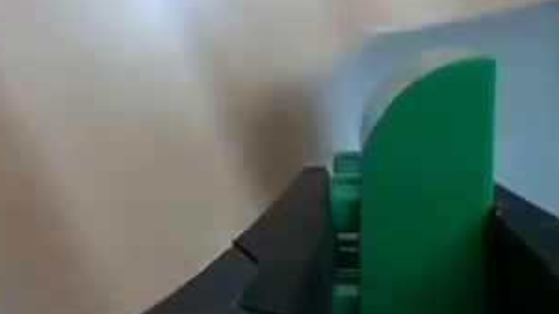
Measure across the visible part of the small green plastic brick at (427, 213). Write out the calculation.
True size: about 2.3 cm
Edges: (329, 212), (489, 215)
Size in the image = sqrt((489 - 329)^2 + (215 - 212)^2) = 160 px
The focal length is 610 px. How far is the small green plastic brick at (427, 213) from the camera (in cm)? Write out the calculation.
Depth = focal length * true size / size in the image = 610 * 2.3 / 160 = 8.8 cm
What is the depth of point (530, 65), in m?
0.31
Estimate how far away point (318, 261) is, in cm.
7.8
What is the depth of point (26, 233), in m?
0.22
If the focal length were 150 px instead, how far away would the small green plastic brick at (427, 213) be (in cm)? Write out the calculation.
Depth = focal length * true size / size in the image = 150 * 2.3 / 160 = 2.2 cm
